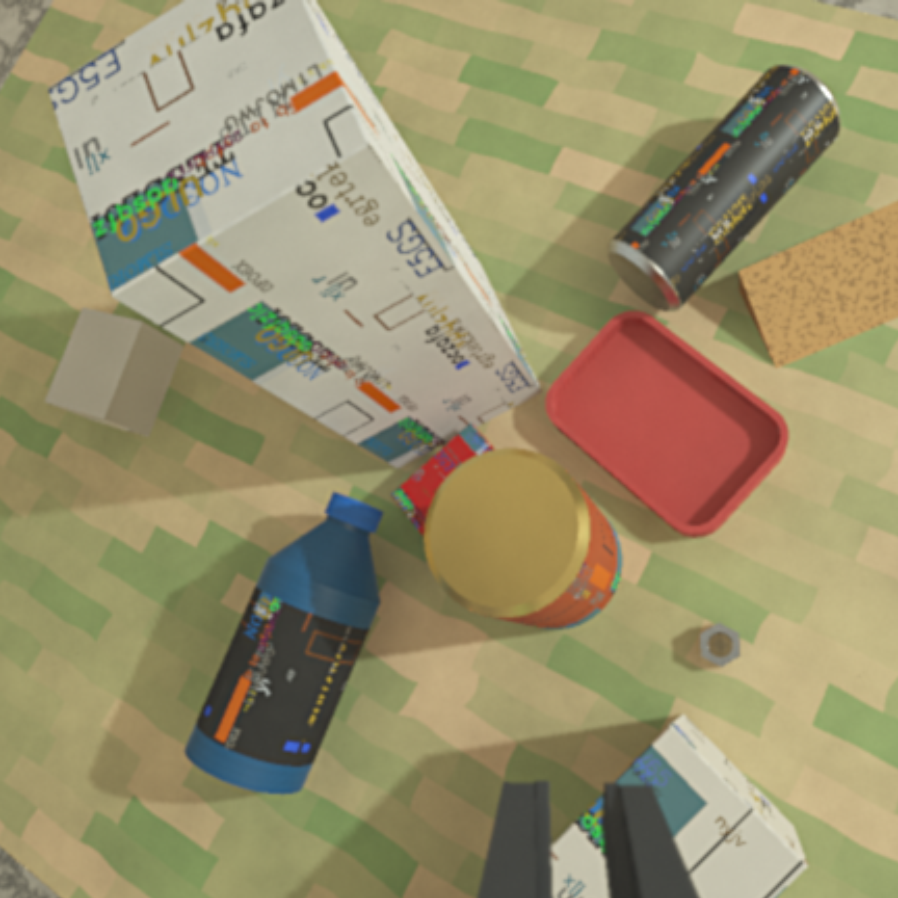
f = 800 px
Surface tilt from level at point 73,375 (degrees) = 0
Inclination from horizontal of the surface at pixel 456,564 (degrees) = 0
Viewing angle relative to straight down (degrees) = 25
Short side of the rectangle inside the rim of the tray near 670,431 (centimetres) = 7.3
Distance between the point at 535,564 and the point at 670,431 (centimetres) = 14.5
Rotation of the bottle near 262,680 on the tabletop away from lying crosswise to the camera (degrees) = 66
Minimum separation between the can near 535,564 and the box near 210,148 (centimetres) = 5.7
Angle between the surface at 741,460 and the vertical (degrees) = 90
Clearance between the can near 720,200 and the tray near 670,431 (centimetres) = 0.7
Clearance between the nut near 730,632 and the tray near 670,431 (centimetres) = 4.6
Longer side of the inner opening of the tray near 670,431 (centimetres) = 11.3
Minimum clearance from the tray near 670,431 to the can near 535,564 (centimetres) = 1.9
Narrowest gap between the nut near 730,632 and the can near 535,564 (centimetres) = 4.9
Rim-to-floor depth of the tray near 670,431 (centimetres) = 1.1
